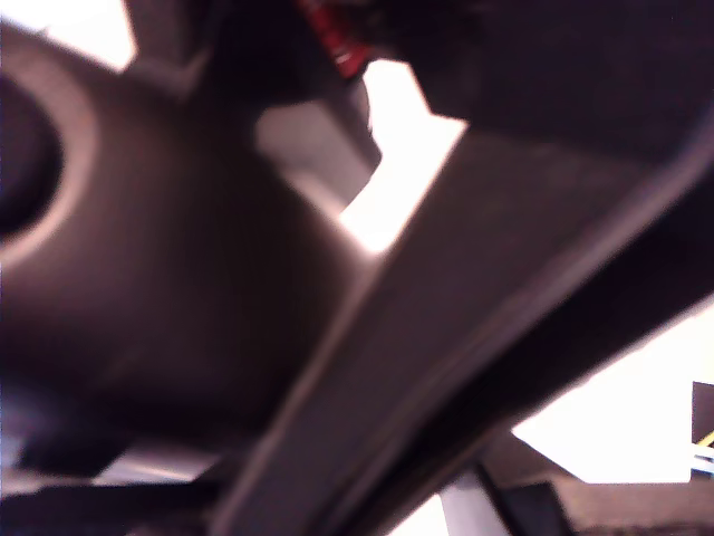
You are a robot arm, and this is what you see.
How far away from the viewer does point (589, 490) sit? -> ~0.056 m
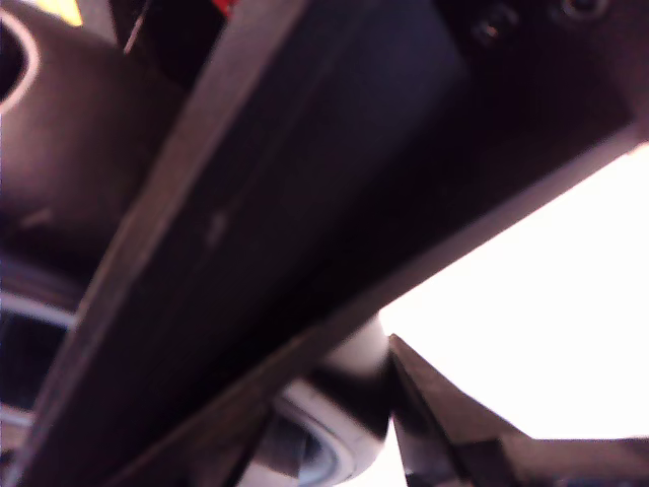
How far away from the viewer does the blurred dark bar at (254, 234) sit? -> ~0.058 m
